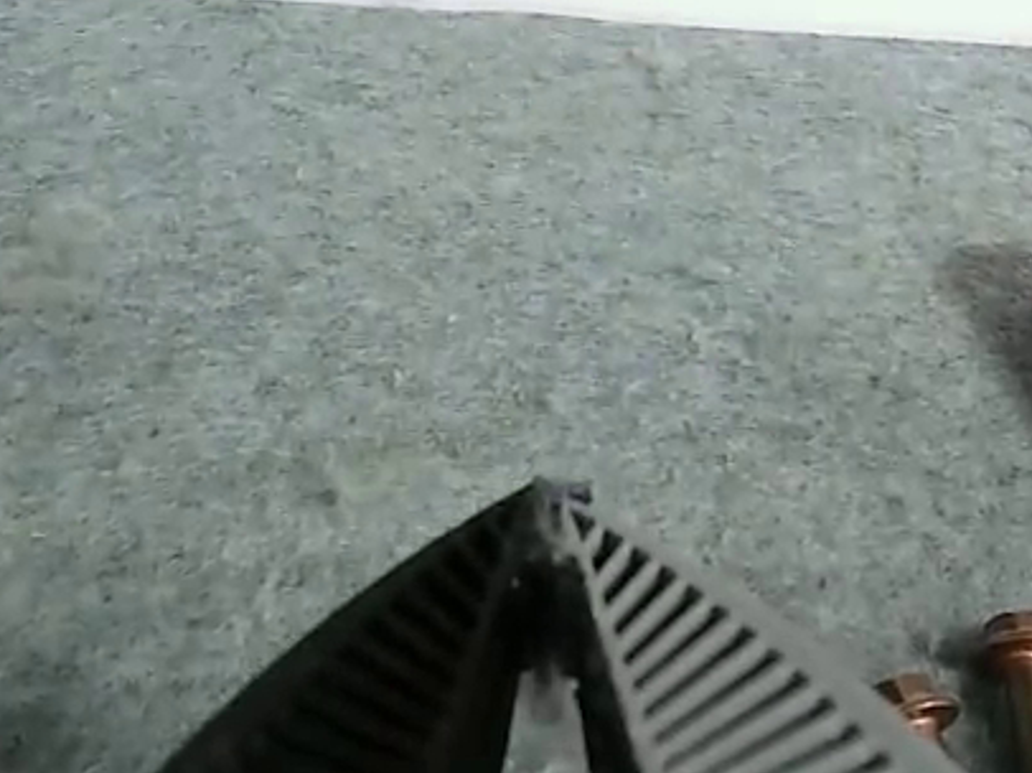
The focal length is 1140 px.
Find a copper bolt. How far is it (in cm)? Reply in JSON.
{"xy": [936, 708], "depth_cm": 22.7}
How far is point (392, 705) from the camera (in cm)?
9.8
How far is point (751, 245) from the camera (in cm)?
35.8
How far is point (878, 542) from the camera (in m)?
0.274
